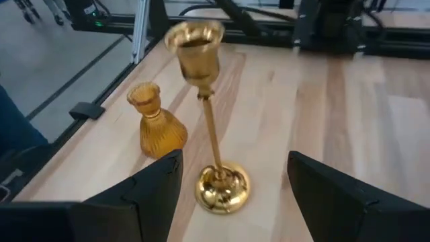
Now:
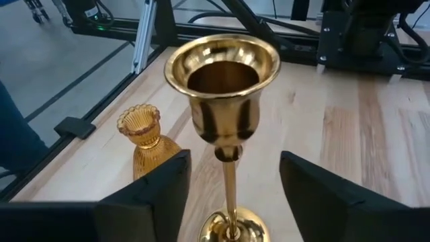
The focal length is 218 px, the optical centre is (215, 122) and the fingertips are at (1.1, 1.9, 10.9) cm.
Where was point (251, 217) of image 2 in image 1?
[237, 168]
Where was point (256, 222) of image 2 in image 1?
[241, 173]
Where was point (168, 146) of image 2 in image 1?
[168, 118]
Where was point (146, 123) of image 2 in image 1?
[150, 96]
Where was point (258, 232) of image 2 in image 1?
[242, 181]
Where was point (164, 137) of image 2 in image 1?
[165, 110]
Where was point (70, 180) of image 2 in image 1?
[86, 155]
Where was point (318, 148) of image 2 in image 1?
[290, 116]
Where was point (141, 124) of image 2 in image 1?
[146, 96]
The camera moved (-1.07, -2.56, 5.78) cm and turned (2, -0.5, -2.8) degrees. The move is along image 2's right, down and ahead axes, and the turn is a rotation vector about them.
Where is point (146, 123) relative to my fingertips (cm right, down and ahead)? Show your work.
In image 1: (150, 96)
Lens distortion: small
Corrected for the turn = (150, 96) rotated by (-2, 0.5, 2.8) degrees = (153, 101)
Shift in y = 101 − 123 = -22 px
Pixels from centre = 101 − 122 = -21 px
Depth = (focal length × move down − pixels from centre × move ahead) / shift = (218 × (-2.56) − (-21) × 5.78) / (-22) = (-558.08 − (-121.38)) / (-22) = -436.7 / (-22) = 19.8 cm
Right of the camera = (x − centre x) × depth / focal length = (146 − 215) × 19.8 / 218 = -6.3 cm
Down from the camera = (y − centre y) × depth / focal length = (123 − 122) × 19.8 / 218 = 0.1 cm
From the fingertips = (right, down, depth) − fingertips = (-6.3, 0.1, 19.8) − (1.1, 1.9, 10.9) = (-7.4, -1.8, 8.9) cm
Would the fingertips close on that exact spot? no
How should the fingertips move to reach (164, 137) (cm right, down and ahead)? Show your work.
In image 1: (165, 110)
Lens distortion: small
Corrected for the turn = (165, 110) rotated by (-2, 0.5, 2.8) degrees = (168, 115)
Shift in y = 115 − 137 = -22 px
Pixels from centre = 115 − 122 = -7 px
Depth = (focal length × move down − pixels from centre × move ahead) / shift = (218 × (-2.56) − (-7) × 5.78) / (-22) = (-558.08 − (-40.46)) / (-22) = -517.62 / (-22) = 23.5 cm
Right of the camera = (x − centre x) × depth / focal length = (164 − 215) × 23.5 / 218 = -5.5 cm
Down from the camera = (y − centre y) × depth / focal length = (137 − 122) × 23.5 / 218 = 1.6 cm
From the fingertips = (right, down, depth) − fingertips = (-5.5, 1.6, 23.5) − (1.1, 1.9, 10.9) = (-6.6, -0.3, 12.6) cm
Would the fingertips close on that exact spot? no
